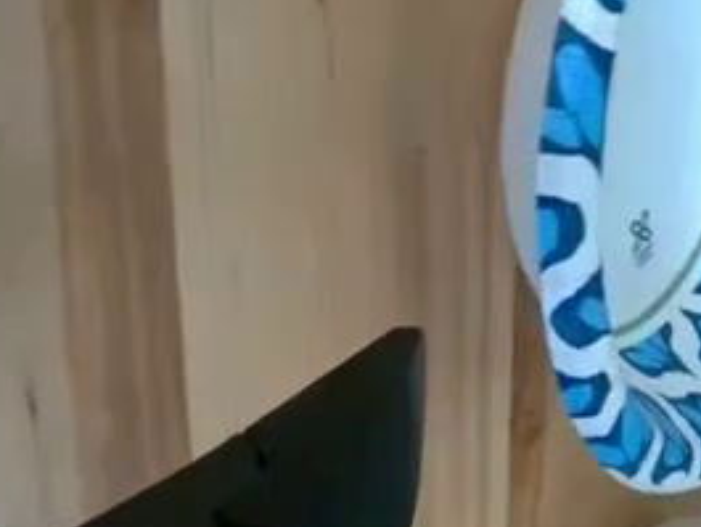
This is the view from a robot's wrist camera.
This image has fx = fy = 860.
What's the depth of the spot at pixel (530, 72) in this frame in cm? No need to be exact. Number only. 15
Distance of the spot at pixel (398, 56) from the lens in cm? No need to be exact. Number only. 17
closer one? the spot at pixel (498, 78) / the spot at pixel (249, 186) spot at pixel (249, 186)
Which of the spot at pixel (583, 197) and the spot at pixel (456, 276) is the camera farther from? spot at pixel (456, 276)
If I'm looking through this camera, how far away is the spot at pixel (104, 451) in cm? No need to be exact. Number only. 14
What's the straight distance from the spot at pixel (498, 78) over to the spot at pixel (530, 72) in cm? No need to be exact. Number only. 4
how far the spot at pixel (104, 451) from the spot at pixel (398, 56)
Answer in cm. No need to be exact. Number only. 9
